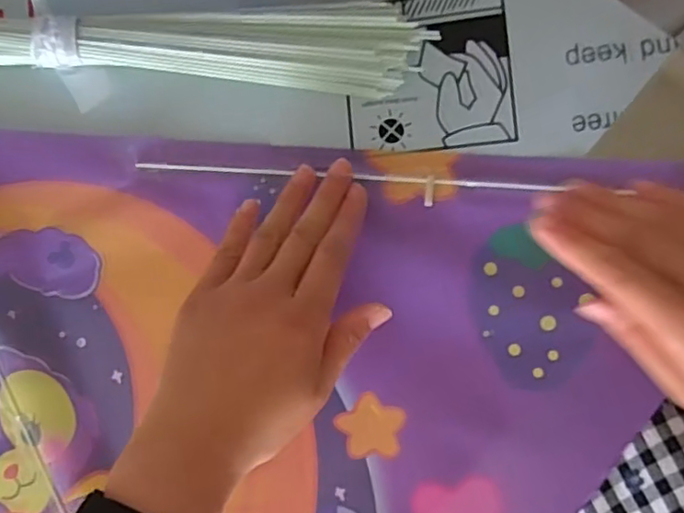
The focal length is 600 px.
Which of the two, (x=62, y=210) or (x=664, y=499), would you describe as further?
(x=62, y=210)

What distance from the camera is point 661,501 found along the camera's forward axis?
0.325 m

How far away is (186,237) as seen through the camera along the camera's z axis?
34.8 centimetres

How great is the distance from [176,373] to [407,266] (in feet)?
0.462

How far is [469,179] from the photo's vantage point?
34.2cm

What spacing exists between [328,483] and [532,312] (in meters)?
0.149

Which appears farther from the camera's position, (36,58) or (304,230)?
(36,58)

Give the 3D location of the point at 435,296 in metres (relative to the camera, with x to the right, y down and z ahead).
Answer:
(0.052, 0.022, 0.340)

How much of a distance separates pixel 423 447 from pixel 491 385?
5.1 cm

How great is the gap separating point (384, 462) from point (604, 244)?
0.163 metres

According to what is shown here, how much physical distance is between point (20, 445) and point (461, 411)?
0.262 metres

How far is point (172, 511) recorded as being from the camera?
0.245 metres

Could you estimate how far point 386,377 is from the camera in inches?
13.36

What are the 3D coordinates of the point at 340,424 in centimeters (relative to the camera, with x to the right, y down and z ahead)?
(-0.1, 9.5, 33.9)

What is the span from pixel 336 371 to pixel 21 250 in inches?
8.25

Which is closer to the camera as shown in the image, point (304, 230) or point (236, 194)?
point (304, 230)

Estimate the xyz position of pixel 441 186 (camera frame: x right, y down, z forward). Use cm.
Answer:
(5.6, -4.0, 34.3)

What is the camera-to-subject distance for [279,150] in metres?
0.355

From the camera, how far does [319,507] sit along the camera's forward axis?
1.109 feet

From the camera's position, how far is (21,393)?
0.348 m

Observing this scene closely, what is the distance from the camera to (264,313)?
0.294 meters
